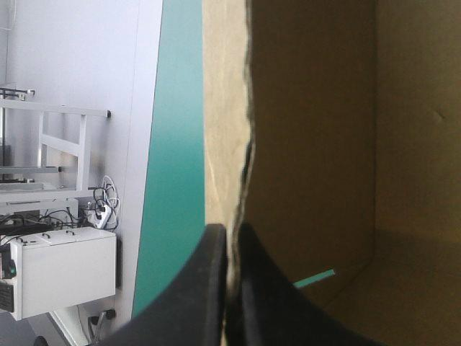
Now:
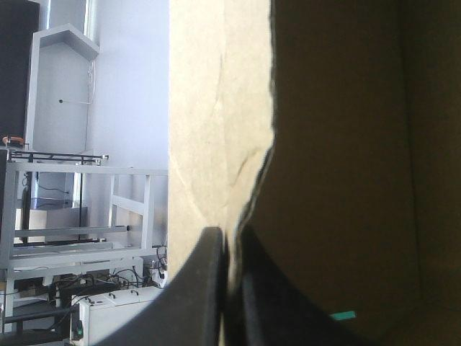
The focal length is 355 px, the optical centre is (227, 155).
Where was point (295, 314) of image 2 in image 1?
on the gripper
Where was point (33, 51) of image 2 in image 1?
out of view
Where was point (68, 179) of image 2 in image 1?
out of view
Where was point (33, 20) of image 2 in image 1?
out of view
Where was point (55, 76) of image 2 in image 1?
out of view
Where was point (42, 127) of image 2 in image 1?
out of view
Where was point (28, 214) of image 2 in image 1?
out of view
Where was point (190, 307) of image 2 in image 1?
on the gripper
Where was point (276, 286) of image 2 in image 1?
on the gripper
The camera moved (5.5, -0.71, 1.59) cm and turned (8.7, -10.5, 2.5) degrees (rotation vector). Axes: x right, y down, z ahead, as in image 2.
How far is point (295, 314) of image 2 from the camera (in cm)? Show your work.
In image 1: it moves with the camera, so can't triangulate
Depth by eye ≈ 6.8 cm
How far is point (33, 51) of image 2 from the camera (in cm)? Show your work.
In image 1: out of view, so can't triangulate
Depth by eye ≈ 381.1 cm
